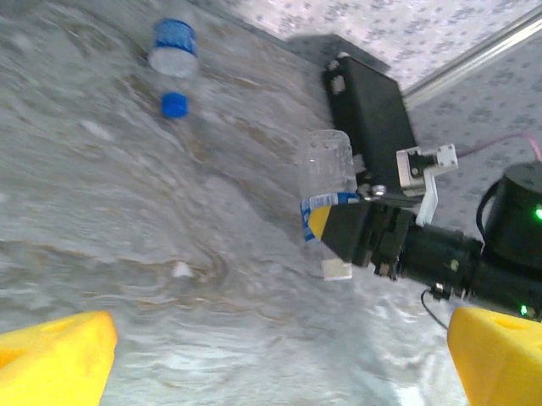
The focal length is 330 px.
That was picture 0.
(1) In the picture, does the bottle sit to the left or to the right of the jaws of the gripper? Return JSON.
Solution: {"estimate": "left"}
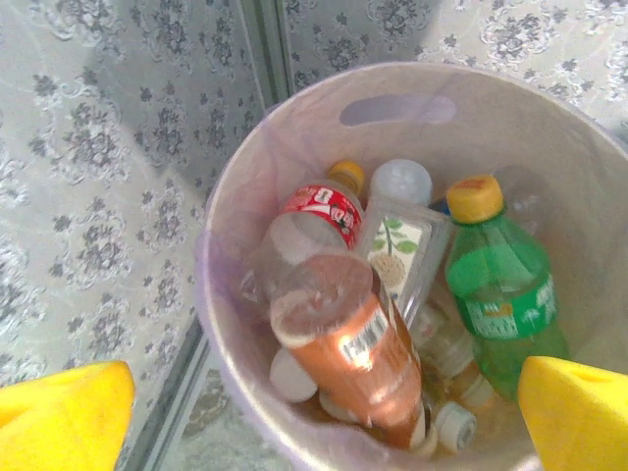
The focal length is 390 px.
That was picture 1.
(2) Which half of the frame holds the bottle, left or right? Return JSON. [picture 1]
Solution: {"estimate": "right"}
